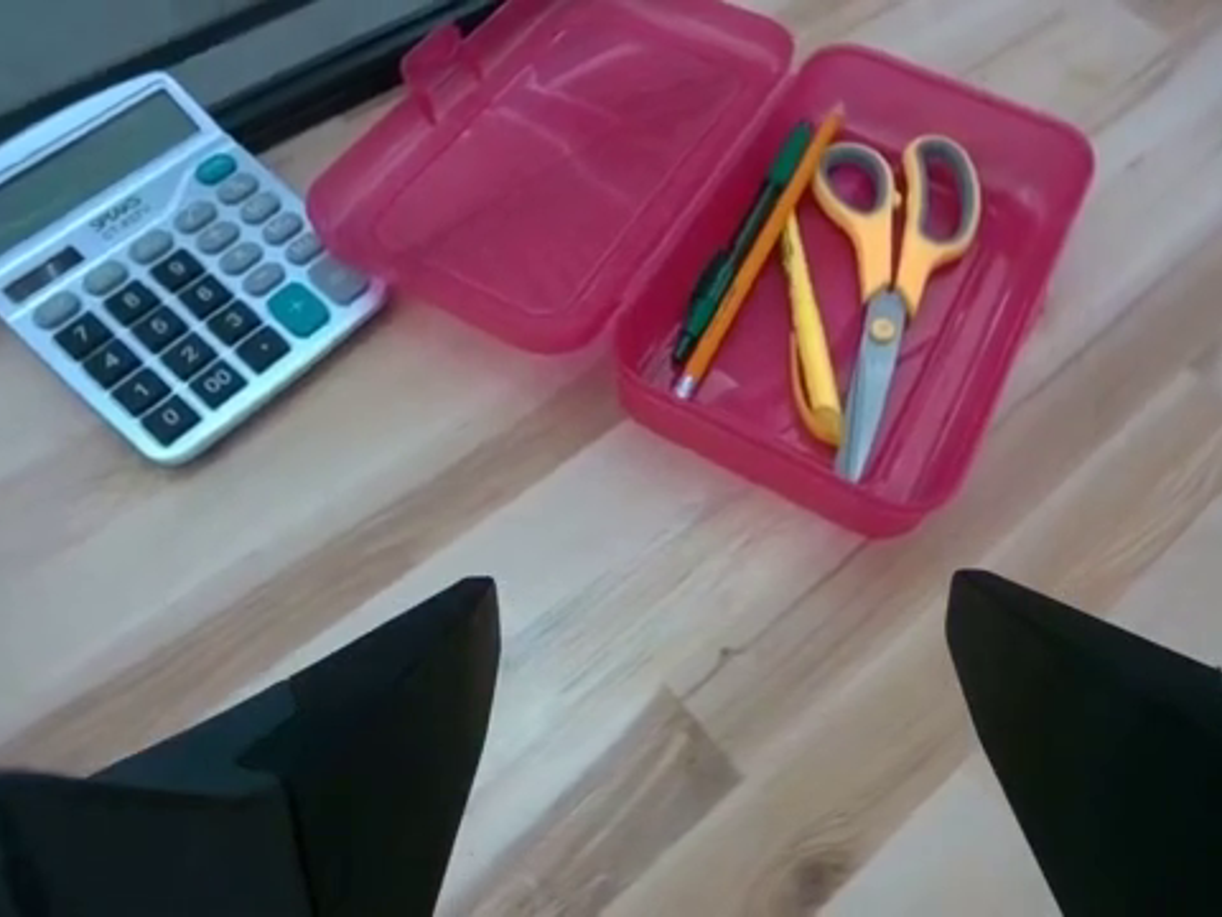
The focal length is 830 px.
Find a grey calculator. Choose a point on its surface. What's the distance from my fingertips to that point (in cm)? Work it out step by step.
Where the fingertips would meet: pixel (721, 611), depth ≈ 11.0 cm
Grey calculator: pixel (118, 227), depth ≈ 33.6 cm
Ahead = object depth - fingertip depth = 33.6 - 11.0 = 22.6 cm
Right of the fingertips ≈ -22.7 cm
Down from the fingertips ≈ -11.7 cm
Total distance = √(ahead² + right² + down²) = √(22.6² + (-22.7)² + (-11.7)²) = 34.1 cm
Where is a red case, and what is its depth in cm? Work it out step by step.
Position in the image: (543, 192)
Opposite edges: (407, 89), (1015, 351)
Apparent size = √((1015 - 407)² + (351 - 89)²) = 662 px
True size ≈ 29.1 cm
Depth = focal length · true size / apparent size = 830 · 29.1 / 662 = 36.5 cm
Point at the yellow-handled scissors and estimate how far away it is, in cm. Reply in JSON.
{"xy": [894, 291], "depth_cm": 35.4}
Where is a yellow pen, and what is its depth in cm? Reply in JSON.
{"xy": [821, 411], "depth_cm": 31.9}
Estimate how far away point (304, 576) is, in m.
0.299
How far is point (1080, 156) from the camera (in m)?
0.364
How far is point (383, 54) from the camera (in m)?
0.407
